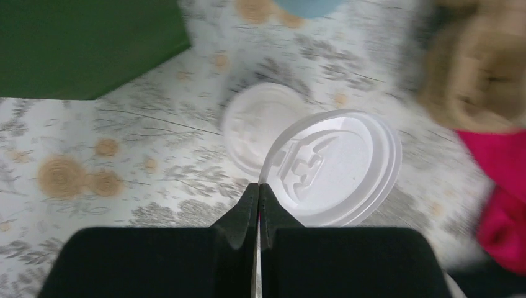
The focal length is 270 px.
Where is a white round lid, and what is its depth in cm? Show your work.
Pixel: (265, 108)
Endpoints: (230, 156), (286, 86)
Span in the image = √((286 − 230)² + (156 − 86)²) = 90 px
Real span ≈ 8.9 cm
Depth = focal length × real span ÷ span in the image = 270 × 8.9 ÷ 90 = 26.7 cm
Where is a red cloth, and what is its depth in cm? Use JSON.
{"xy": [497, 150], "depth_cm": 33.7}
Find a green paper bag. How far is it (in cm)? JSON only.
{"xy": [81, 46], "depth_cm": 13.3}
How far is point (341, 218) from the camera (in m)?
0.176
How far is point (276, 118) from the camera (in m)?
0.270
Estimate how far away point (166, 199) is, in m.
0.293
